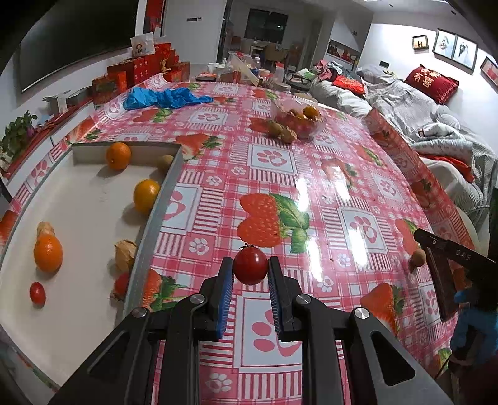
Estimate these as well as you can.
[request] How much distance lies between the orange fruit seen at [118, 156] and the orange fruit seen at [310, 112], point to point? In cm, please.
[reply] 37.7
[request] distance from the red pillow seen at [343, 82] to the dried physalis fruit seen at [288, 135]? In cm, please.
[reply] 233.0
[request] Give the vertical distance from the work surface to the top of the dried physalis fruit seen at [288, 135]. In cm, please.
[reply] 2.3
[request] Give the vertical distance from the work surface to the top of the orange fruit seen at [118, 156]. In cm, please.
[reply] 4.0
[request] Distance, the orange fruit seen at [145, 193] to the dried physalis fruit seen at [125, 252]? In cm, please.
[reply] 6.3
